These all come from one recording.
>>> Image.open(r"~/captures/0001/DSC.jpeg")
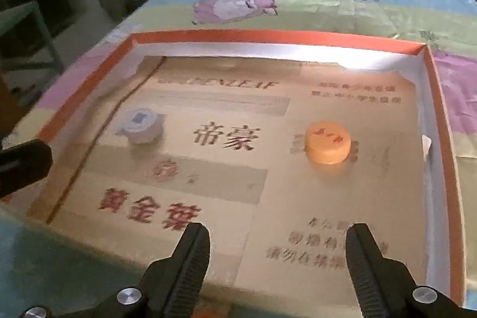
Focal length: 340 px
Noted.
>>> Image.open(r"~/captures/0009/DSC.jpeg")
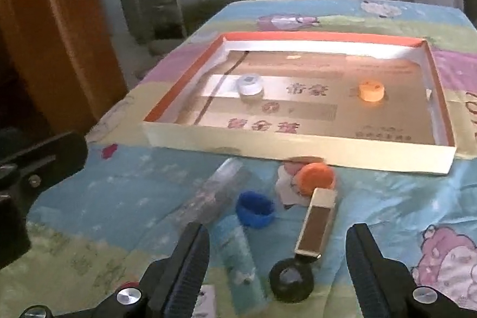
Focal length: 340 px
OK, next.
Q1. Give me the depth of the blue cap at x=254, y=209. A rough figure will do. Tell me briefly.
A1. Maybe 10 inches.

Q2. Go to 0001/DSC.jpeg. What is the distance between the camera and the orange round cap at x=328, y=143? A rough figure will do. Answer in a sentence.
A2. The depth is 8 inches.

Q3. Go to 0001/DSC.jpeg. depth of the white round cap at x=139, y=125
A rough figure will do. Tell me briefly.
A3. Around 9 inches.

